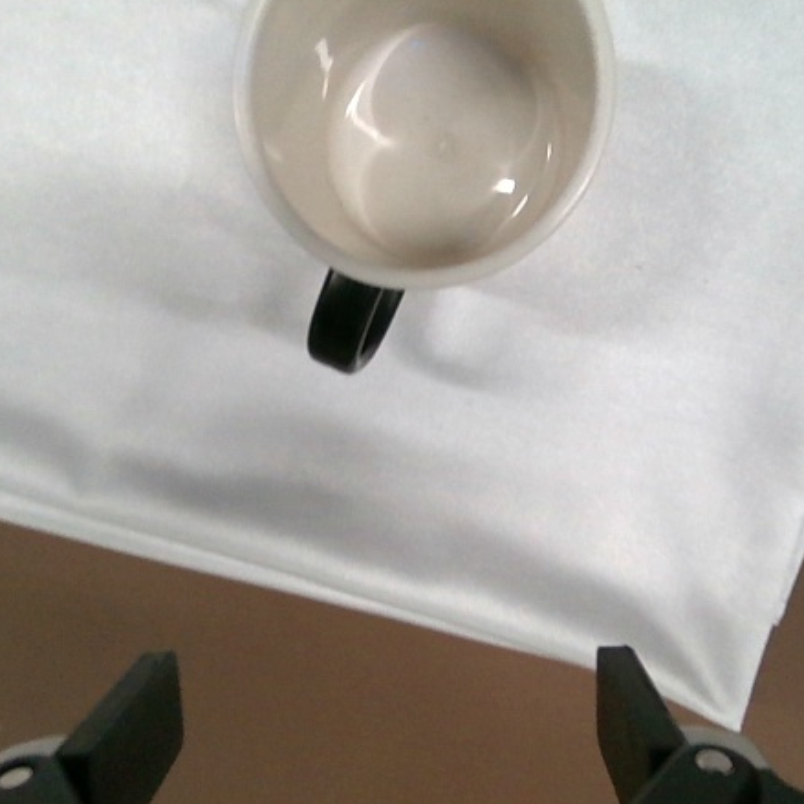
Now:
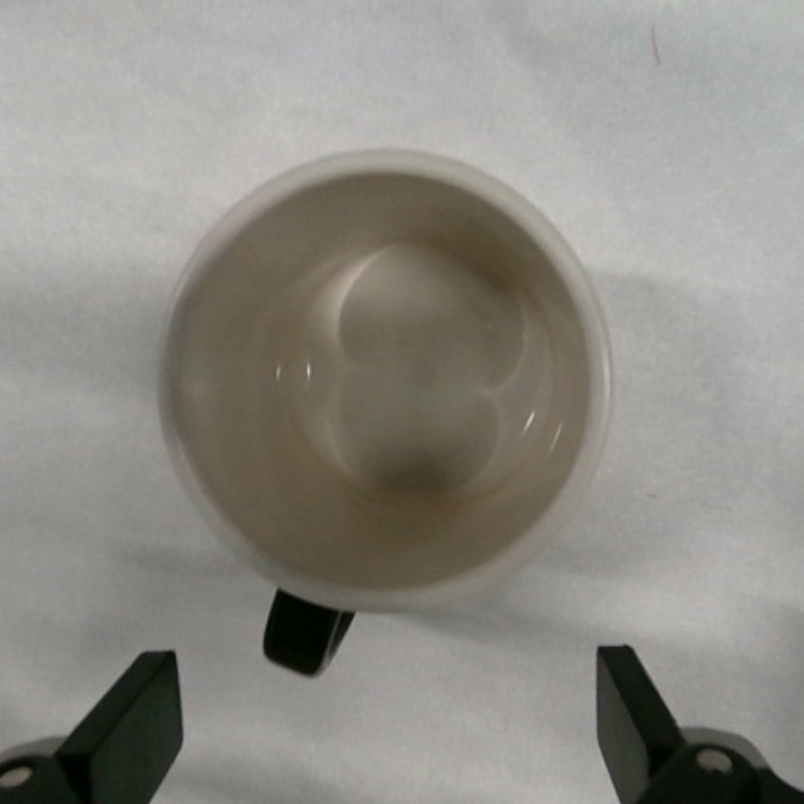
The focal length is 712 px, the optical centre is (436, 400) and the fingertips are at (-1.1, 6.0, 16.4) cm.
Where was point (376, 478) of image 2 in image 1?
[398, 240]
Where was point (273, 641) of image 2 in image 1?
[317, 334]
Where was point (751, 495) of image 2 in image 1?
[725, 269]
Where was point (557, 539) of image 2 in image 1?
[555, 300]
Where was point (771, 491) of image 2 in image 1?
[742, 265]
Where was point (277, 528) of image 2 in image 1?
[327, 232]
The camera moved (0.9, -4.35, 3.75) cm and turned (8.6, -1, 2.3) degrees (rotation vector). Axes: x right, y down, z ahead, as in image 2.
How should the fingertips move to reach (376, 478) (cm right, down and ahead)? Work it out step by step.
Match in image 1: (398, 240)
Lens distortion: small
With the camera's turn undone = (398, 240) rotated by (-8.6, 1, -2.3) degrees = (407, 351)
Disparity in y = 351 − 478 = -127 px
Pixels from centre = 351 − 400 = -49 px
Depth = (focal length × move down − pixels from centre × move ahead) / disparity = (712 × (-4.35) − (-49) × 3.75) / (-127) = (-3097.2 − (-183.75)) / (-127) = -2913.45 / (-127) = 22.9 cm
Right of the camera = (x − centre x) × depth / focal length = (376 − 436) × 22.9 / 712 = -1.9 cm
Down from the camera = (y − centre y) × depth / focal length = (478 − 400) × 22.9 / 712 = 2.5 cm
From the fingertips = (right, down, depth) − fingertips = (-1.9, 2.5, 22.9) − (-1.1, 6.0, 16.4) = (-0.8, -3.5, 6.5) cm
Between the fingers? no
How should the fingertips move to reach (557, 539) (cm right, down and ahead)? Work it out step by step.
Match in image 1: (555, 300)
Lens distortion: small
With the camera's turn undone = (555, 300) rotated by (-8.6, 1, -2.3) degrees = (565, 402)
Disparity in y = 402 − 539 = -137 px
Pixels from centre = 402 − 400 = 2 px
Depth = (focal length × move down − pixels from centre × move ahead) / disparity = (712 × (-4.35) − 2 × 3.75) / (-137) = (-3097.2 − 7.5) / (-137) = -3104.7 / (-137) = 22.7 cm
Right of the camera = (x − centre x) × depth / focal length = (557 − 436) × 22.7 / 712 = 3.9 cm
Down from the camera = (y − centre y) × depth / focal length = (539 − 400) × 22.7 / 712 = 4.4 cm
From the fingertips = (right, down, depth) − fingertips = (3.9, 4.4, 22.7) − (-1.1, 6.0, 16.4) = (5.0, -1.6, 6.3) cm
Between the fingers? no
